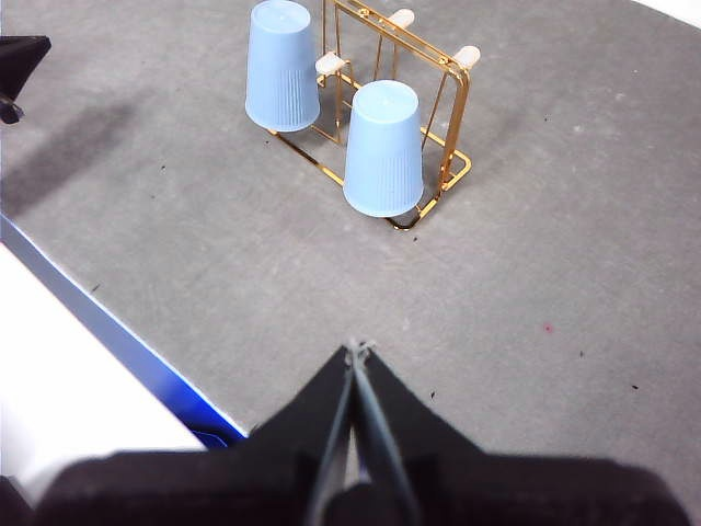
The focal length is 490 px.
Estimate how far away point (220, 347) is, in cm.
46.3
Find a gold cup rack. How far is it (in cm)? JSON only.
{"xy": [390, 32], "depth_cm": 43.8}
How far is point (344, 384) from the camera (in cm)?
10.6
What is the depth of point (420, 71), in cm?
63.1
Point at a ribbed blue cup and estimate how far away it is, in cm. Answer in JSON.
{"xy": [383, 183], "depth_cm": 44.9}
